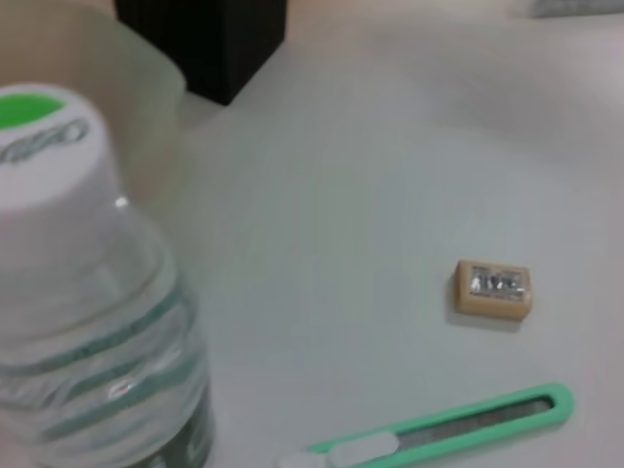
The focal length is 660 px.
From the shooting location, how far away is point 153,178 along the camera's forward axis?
1.133 feet

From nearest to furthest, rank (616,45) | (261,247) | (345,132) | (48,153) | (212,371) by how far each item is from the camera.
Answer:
(48,153)
(212,371)
(261,247)
(345,132)
(616,45)

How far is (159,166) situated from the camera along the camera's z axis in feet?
1.153

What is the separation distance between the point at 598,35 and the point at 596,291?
19.8cm

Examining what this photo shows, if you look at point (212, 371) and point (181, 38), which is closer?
point (212, 371)

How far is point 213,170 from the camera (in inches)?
13.83

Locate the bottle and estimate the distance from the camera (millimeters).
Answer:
(73, 304), 142 millimeters

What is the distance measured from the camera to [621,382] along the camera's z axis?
0.976ft

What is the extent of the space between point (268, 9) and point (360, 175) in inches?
4.19

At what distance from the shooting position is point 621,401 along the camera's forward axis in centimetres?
29.2

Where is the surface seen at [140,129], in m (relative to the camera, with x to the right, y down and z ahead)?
(-0.083, -0.051, 0.323)

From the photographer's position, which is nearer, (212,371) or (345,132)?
(212,371)

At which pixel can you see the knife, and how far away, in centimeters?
(423, 441), 27.2 centimeters

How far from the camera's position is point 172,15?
13.57 inches

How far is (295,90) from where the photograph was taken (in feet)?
1.283

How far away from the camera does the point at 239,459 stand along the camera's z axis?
10.45 inches

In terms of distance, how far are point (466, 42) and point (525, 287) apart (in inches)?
7.30

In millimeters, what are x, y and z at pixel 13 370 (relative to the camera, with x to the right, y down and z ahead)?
(-67, 31, 150)

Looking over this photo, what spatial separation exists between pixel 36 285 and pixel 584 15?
1.375 feet
